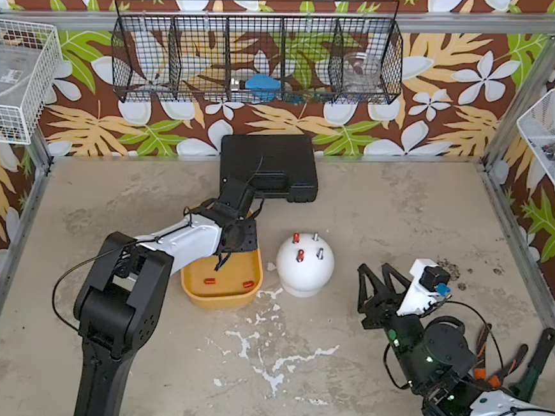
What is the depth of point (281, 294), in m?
0.983
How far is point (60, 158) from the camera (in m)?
1.257
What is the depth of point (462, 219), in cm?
111.9
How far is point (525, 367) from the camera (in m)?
0.886
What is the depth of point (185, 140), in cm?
123.4
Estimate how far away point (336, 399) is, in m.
0.852
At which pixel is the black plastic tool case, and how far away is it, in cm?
(251, 164), 115.8 cm
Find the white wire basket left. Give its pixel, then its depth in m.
(6, 91), 0.836 m
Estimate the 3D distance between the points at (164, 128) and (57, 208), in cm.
32.6
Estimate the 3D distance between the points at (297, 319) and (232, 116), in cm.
52.4
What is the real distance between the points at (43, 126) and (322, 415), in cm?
93.2
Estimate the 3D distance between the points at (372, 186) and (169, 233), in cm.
68.3
